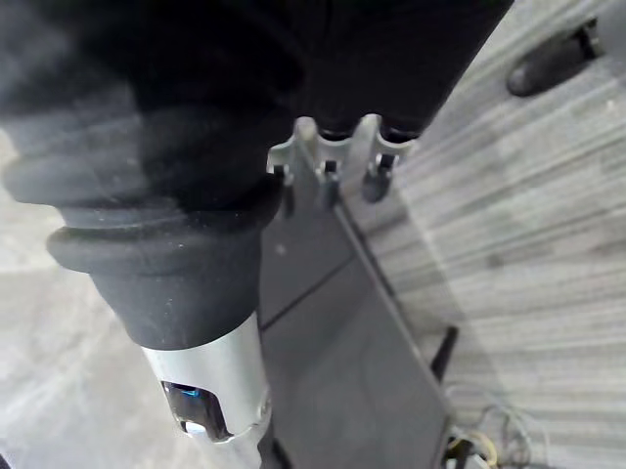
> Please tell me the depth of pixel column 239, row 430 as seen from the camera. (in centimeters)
It's about 10 cm away.
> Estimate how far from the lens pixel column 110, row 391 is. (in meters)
About 0.28 m from the camera.
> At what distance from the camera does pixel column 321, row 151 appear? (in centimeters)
It's about 16 cm away.
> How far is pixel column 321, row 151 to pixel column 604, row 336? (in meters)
I get 0.75 m.
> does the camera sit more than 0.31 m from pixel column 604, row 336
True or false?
True.
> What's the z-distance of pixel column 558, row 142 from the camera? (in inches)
Pixel column 558, row 142 sits about 20 in away.
